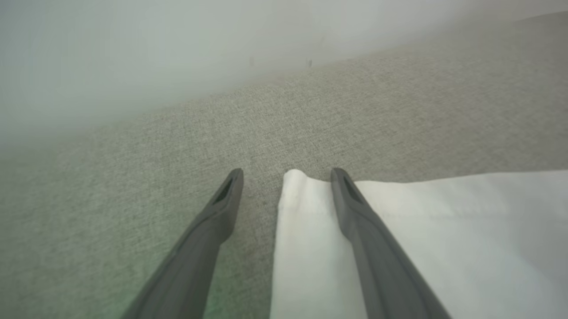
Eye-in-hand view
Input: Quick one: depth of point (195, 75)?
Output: Looks like 27.4 cm.
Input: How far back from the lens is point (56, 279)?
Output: Roughly 8.4 cm from the viewpoint.
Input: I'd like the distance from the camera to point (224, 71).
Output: Approximately 28.6 cm.
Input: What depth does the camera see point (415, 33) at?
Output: Roughly 36.9 cm from the viewpoint.
